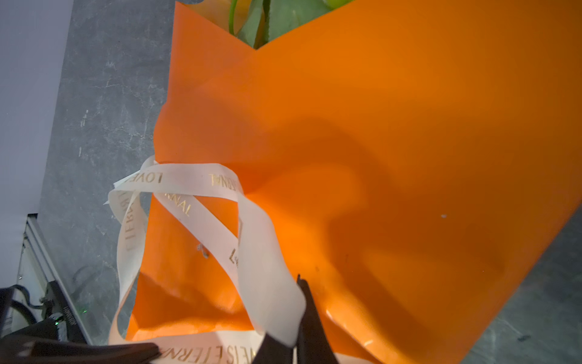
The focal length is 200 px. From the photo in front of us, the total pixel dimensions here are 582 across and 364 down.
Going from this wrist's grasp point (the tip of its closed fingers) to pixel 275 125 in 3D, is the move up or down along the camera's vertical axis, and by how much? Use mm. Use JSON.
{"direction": "up", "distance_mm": 77}

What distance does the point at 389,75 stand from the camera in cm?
8.7

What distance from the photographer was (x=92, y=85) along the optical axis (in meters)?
0.35

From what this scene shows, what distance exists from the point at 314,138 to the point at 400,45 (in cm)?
5.1

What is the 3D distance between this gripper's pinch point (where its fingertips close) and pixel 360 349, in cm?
4.9

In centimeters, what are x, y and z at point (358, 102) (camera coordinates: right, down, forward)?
(3.0, -3.1, 9.4)

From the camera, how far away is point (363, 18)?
0.09m

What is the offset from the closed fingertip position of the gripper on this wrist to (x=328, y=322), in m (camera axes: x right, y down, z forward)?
(0.020, 0.025, 0.018)

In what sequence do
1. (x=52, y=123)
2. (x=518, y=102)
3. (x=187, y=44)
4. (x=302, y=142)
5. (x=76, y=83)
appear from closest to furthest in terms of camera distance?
(x=518, y=102)
(x=302, y=142)
(x=187, y=44)
(x=76, y=83)
(x=52, y=123)

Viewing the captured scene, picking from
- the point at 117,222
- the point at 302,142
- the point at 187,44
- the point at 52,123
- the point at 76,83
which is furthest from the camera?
the point at 52,123

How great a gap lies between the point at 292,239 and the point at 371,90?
0.09 meters

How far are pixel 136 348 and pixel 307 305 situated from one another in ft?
0.46

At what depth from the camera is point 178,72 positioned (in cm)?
17.9

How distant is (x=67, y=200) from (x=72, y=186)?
0.04 m

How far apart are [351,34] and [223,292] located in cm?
17.0

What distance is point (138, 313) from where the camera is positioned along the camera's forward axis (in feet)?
0.58

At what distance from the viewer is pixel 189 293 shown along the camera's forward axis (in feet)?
0.54

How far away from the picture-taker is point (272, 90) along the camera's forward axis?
11.8cm

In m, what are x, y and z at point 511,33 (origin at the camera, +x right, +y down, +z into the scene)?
(0.073, -0.044, 0.068)

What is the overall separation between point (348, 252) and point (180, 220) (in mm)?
140

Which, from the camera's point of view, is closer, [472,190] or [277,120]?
[472,190]

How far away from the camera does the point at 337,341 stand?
0.11 metres

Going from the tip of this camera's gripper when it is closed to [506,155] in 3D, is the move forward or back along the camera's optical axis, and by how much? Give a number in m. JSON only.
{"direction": "back", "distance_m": 0.022}

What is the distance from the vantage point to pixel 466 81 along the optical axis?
0.07 metres

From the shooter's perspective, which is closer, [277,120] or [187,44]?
[277,120]

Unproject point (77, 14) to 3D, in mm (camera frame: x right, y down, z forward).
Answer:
(-417, -289, 392)
